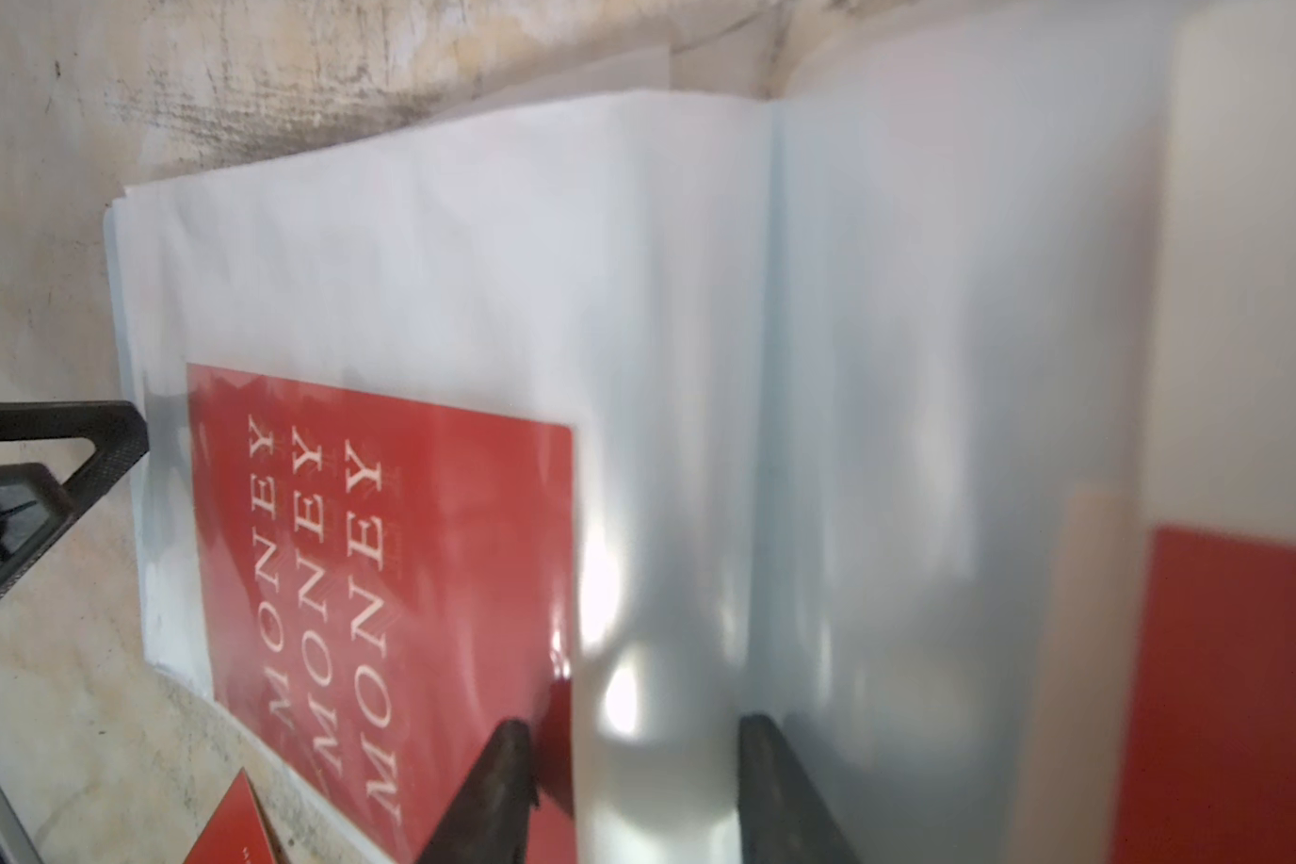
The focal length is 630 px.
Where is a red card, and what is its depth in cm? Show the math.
Location: (379, 513)
Edges: (380, 396), (388, 852)
Size in the image = sqrt((388 - 380)^2 + (852 - 396)^2) = 456 px
Physical size ≈ 8.5 cm
Distance = focal length * physical size / size in the image = 630 * 8.5 / 456 = 11.7 cm
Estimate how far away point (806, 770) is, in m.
0.09
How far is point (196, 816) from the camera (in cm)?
22.3
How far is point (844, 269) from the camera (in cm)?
8.3
